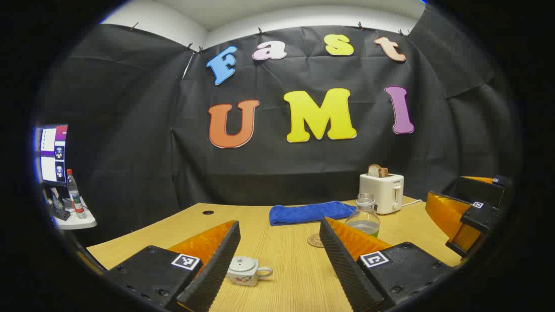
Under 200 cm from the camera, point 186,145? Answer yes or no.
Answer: Yes.
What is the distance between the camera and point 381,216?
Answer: About 44.8 cm.
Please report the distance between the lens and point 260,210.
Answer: About 70.1 cm.
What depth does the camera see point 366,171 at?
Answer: About 66.3 cm.
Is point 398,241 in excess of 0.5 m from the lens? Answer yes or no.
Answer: No.
